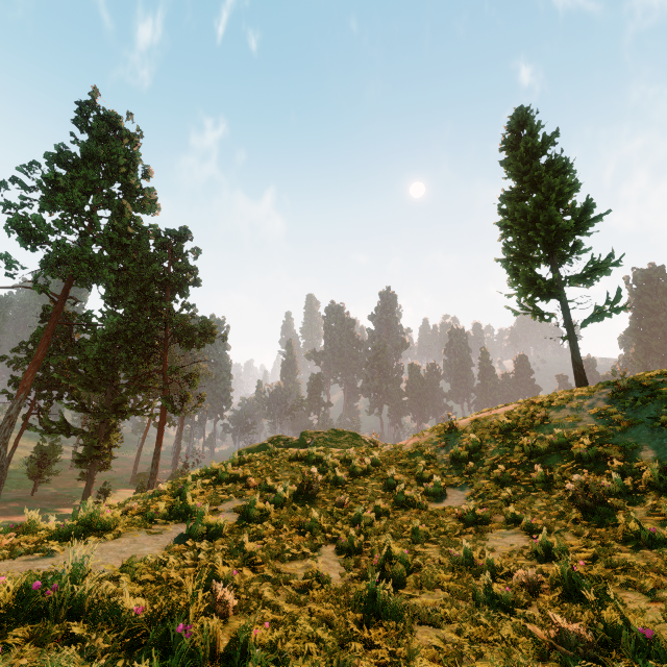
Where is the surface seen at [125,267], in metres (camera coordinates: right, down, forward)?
(-21.14, -6.73, 33.91)

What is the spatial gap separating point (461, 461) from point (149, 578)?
34.1 ft

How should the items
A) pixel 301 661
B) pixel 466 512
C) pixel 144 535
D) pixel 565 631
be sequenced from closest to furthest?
pixel 301 661, pixel 565 631, pixel 144 535, pixel 466 512

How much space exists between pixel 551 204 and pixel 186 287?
1326 inches

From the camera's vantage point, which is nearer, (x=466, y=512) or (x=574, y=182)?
(x=466, y=512)

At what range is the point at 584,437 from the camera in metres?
10.0

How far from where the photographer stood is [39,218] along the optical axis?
90.2 feet

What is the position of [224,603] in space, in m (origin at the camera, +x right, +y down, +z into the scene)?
(-1.16, 2.88, 3.56)

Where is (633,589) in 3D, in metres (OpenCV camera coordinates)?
(3.76, 3.21, 4.18)

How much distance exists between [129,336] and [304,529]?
27.6m

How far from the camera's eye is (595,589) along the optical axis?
4.04 metres

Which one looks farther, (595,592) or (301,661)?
(595,592)

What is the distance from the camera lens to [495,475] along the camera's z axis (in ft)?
32.6

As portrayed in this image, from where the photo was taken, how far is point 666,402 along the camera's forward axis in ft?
32.0

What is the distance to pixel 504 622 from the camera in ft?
11.9

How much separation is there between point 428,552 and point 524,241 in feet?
60.8

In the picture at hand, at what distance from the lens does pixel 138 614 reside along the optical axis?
2.79 m

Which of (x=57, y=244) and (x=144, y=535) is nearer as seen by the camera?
(x=144, y=535)

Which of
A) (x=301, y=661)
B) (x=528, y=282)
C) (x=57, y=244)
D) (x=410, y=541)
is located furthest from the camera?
(x=57, y=244)

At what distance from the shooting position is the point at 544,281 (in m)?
17.0

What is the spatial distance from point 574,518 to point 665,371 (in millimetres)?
8603

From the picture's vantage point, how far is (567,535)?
6.27m

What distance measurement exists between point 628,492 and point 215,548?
27.3 feet
